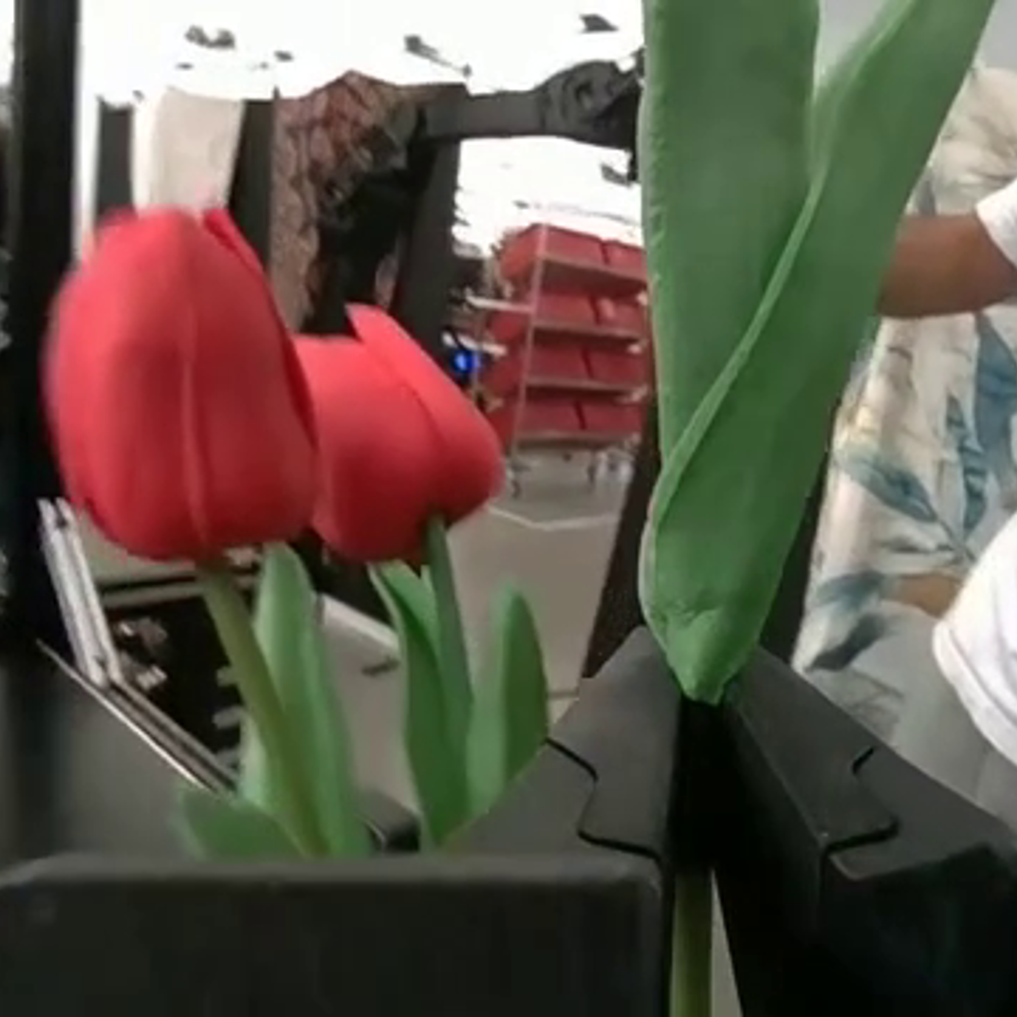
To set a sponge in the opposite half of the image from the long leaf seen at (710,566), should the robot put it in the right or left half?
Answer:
Left
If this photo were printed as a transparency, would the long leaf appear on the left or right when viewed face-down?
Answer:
Left
